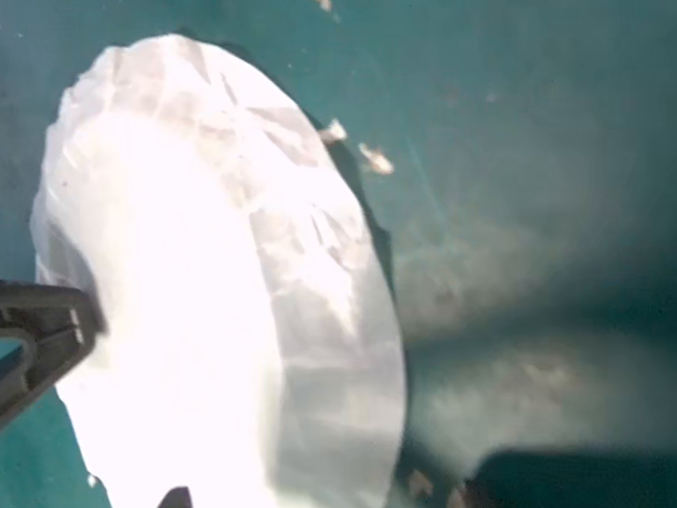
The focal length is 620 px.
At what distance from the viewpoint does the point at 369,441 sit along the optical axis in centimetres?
10.9

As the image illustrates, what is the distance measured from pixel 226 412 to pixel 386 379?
1.45 inches

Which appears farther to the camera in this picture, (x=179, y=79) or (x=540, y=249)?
(x=179, y=79)

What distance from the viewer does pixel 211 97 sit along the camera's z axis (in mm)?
112

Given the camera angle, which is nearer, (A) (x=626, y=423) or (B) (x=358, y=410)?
(A) (x=626, y=423)

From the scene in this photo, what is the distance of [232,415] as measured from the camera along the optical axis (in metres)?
0.123

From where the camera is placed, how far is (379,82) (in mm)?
96

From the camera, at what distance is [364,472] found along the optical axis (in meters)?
0.112

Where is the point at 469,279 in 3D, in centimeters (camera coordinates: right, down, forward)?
(1.9, 0.3, 9.4)

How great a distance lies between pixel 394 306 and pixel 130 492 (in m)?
0.089

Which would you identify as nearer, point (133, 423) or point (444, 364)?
point (444, 364)

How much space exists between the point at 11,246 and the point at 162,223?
0.248 ft

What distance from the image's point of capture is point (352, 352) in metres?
0.107

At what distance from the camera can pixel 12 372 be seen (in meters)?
0.136

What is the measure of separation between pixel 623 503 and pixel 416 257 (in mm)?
40

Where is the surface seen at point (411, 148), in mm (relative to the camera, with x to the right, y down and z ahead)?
(11, -16, 95)

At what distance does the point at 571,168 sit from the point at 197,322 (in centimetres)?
7.5

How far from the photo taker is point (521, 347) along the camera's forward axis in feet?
0.301

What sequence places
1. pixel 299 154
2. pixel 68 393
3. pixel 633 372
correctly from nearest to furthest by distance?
pixel 633 372 → pixel 299 154 → pixel 68 393

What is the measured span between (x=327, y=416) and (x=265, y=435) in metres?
0.014

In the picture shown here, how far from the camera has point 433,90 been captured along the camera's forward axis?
9.1cm

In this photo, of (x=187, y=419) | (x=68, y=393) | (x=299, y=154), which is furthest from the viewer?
(x=68, y=393)

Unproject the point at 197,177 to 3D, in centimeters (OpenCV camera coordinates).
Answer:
(-2.7, -1.4, 11.6)
